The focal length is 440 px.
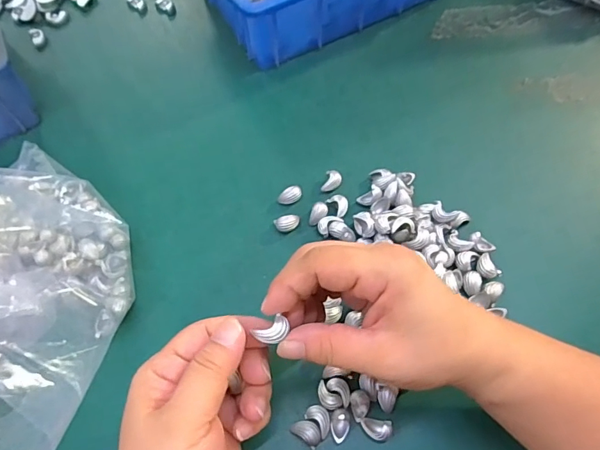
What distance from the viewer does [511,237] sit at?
0.333m

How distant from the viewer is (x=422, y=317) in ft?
0.668

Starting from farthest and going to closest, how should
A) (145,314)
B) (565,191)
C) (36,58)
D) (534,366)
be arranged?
(36,58)
(565,191)
(145,314)
(534,366)

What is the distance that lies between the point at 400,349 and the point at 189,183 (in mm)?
239

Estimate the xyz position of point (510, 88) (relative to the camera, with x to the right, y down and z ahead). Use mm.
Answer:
(189, -122, 409)

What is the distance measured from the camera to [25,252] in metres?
0.303

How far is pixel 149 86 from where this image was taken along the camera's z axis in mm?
441

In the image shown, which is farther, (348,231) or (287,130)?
(287,130)

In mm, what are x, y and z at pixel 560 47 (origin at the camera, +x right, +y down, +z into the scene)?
(245, -166, 431)

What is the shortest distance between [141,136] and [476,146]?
296mm

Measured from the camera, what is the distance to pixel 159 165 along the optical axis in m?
0.382

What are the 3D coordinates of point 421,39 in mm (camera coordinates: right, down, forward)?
(119, -182, 449)

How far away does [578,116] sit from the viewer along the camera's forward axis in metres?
0.387

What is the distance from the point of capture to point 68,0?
0.488 meters

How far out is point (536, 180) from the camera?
359 mm

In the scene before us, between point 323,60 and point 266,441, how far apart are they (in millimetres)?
341

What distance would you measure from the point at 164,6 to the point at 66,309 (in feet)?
1.137

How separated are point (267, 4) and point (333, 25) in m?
0.080

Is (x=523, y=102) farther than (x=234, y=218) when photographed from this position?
Yes

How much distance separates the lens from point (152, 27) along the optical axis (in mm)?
479

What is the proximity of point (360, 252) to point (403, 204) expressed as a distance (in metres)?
0.139

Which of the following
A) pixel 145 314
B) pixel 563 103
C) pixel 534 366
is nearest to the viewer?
pixel 534 366

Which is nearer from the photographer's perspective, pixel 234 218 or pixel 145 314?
pixel 145 314
